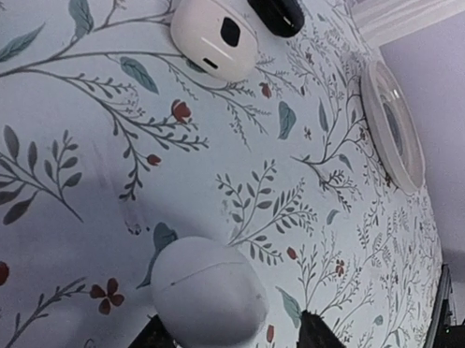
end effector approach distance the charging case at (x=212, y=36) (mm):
95
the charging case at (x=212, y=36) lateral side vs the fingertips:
left
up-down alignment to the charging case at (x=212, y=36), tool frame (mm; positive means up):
82
